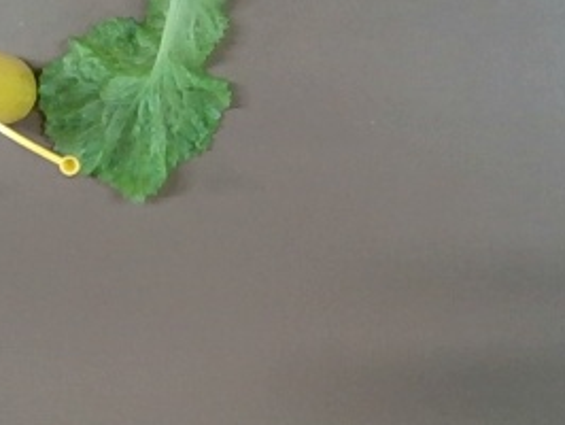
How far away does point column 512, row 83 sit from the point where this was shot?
Approximately 57.7 cm.
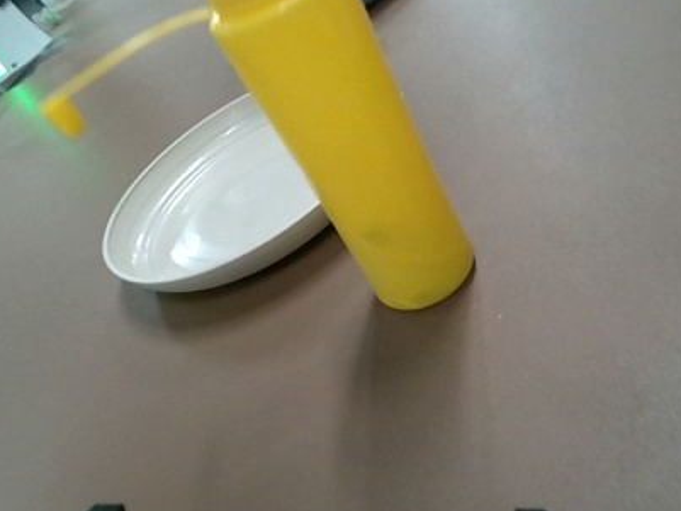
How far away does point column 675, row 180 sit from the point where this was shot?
Approximately 26.0 cm.
